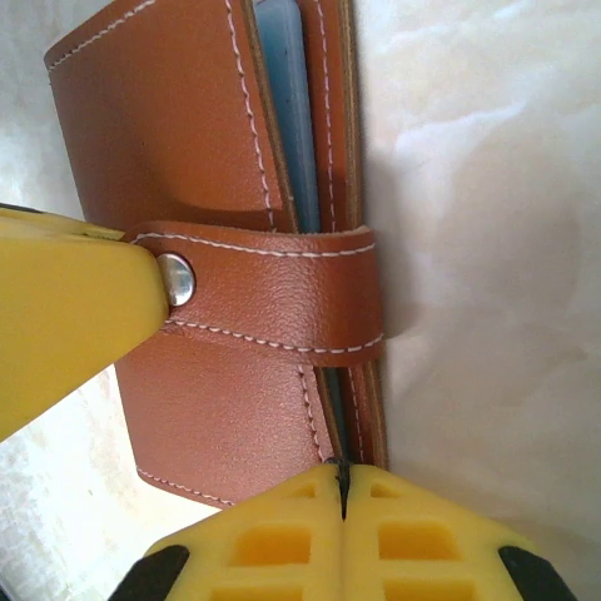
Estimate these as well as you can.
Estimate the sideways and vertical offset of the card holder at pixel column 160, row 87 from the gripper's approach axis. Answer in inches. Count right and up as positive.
[-1.3, 2.7]

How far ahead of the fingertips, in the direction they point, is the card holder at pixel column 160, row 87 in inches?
1.0

